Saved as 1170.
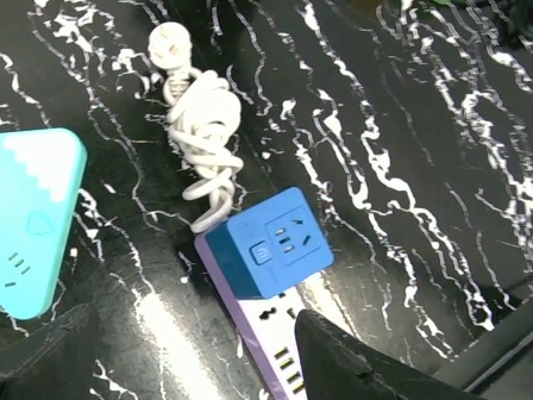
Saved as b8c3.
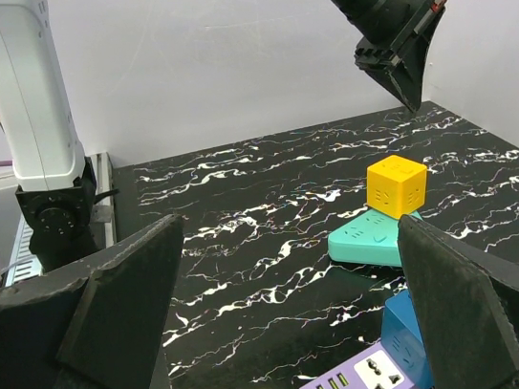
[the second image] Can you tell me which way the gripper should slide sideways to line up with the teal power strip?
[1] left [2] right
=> 2
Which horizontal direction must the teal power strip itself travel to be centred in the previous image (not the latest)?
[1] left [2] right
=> 2
